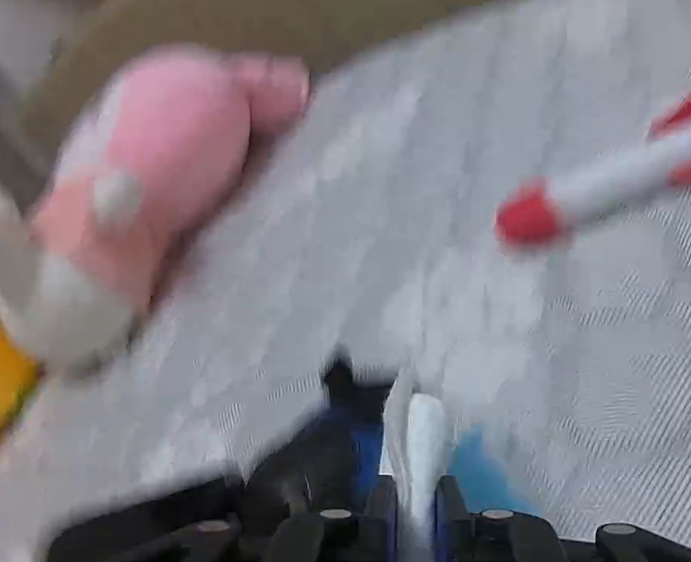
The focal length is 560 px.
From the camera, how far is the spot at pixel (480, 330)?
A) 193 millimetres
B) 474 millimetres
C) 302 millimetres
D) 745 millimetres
C
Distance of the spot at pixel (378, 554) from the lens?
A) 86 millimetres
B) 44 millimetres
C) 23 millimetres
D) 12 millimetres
A
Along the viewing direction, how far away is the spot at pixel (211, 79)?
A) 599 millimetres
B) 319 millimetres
A
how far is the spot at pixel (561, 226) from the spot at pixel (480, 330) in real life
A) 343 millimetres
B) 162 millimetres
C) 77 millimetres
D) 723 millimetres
C
